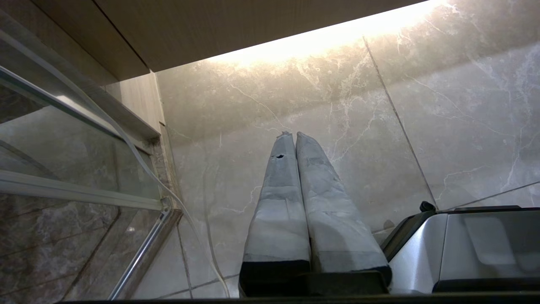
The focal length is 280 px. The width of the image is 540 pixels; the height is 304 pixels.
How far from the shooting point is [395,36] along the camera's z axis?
743 millimetres

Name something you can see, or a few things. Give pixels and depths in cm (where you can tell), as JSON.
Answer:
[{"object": "thin white hose", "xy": [138, 156], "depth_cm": 55.3}, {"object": "glass panel", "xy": [63, 147]}, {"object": "pale marble floor", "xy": [358, 126], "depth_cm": 68.4}]

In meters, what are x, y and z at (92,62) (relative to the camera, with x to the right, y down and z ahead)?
(-0.267, -0.145, 0.406)

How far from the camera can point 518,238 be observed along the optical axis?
0.381 meters

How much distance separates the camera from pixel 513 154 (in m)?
0.659

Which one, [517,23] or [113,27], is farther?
[517,23]

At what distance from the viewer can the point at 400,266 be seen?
381 mm

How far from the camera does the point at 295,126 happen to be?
68.9 cm

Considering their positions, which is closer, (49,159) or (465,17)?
(49,159)

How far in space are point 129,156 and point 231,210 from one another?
0.249m

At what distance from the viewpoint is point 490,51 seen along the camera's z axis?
72.8 cm

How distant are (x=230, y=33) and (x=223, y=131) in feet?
0.914

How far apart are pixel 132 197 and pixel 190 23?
0.299 meters

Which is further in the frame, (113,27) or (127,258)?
(127,258)

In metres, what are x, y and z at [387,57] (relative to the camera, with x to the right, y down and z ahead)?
(0.310, -0.272, 0.729)

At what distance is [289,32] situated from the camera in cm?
49.5

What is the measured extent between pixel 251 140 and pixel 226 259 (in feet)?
0.926

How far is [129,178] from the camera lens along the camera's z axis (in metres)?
0.482
